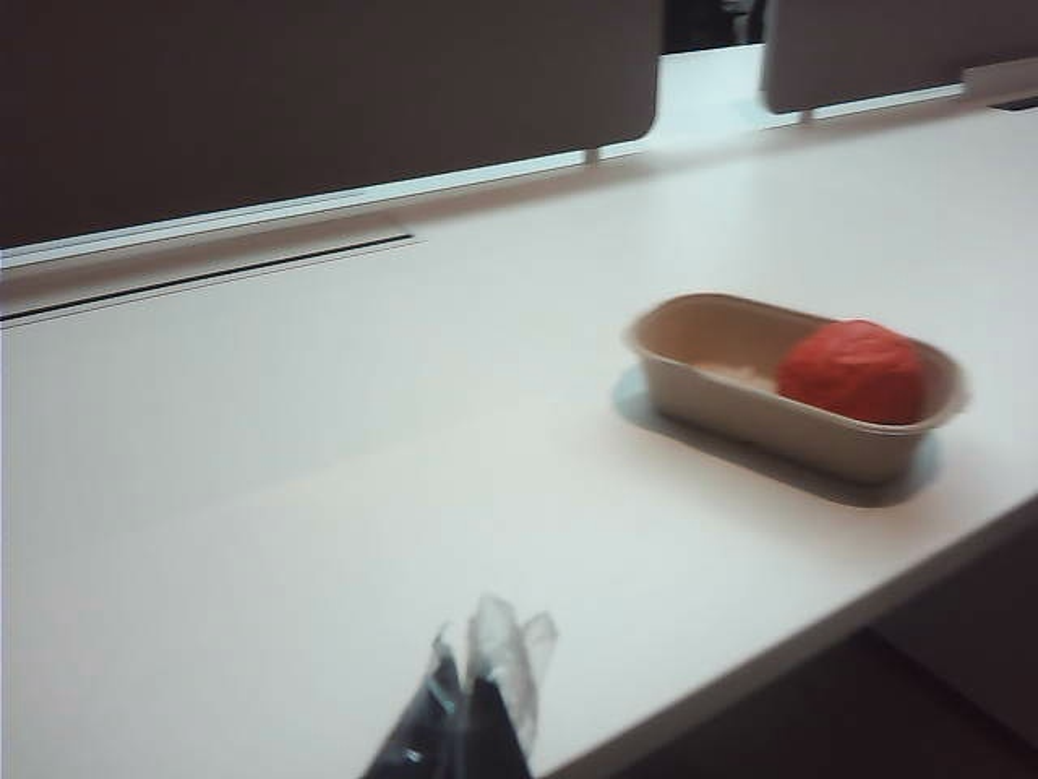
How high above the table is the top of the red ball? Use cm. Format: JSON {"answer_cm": 7.5}
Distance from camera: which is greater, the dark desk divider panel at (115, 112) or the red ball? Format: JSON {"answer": "dark desk divider panel"}
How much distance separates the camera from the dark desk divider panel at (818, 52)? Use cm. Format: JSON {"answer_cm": 109.7}
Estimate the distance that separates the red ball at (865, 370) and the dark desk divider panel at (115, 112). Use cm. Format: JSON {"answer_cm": 68.7}
